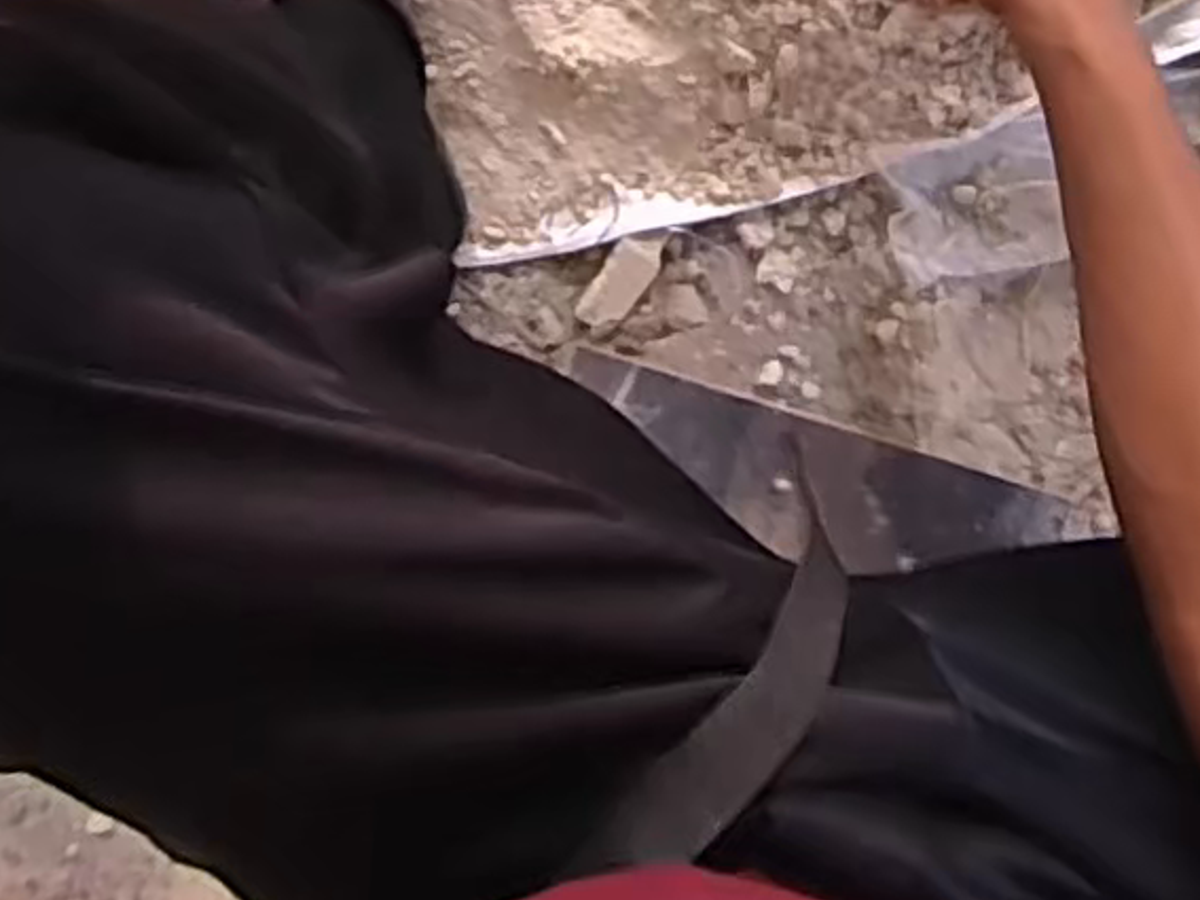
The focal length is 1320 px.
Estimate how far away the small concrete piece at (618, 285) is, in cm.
72.2
